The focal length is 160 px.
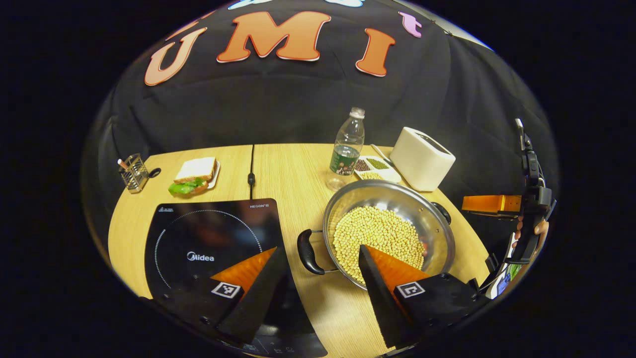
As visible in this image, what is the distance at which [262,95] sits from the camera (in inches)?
17.69

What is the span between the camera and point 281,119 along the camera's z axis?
521mm

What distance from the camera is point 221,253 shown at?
6.68 inches

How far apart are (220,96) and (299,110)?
294mm

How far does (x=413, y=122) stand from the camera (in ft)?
1.885

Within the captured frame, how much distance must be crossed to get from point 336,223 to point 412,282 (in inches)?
9.04

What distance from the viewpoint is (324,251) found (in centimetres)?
25.3

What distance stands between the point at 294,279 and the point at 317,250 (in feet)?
0.241

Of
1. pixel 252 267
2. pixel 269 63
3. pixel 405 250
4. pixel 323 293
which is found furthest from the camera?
pixel 269 63

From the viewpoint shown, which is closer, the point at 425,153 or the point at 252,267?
the point at 252,267

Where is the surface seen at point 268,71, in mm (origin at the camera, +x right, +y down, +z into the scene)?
(-157, -399, 387)

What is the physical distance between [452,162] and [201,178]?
0.695 metres

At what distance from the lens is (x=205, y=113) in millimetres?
427

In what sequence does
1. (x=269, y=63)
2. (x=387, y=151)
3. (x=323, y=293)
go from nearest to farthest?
(x=323, y=293) < (x=269, y=63) < (x=387, y=151)

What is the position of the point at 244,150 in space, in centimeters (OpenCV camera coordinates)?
(-24.2, -10.9, 48.4)

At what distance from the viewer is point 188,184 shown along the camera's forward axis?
0.272 metres

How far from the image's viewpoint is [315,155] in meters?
0.522

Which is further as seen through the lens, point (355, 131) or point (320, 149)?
point (320, 149)

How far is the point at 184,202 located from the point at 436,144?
767 mm

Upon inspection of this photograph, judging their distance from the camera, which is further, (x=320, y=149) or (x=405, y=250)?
(x=320, y=149)

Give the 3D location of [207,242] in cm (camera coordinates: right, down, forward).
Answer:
(-16.1, 10.6, 17.7)

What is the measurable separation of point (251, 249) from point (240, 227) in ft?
0.150

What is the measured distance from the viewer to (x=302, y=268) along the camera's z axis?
0.220 m
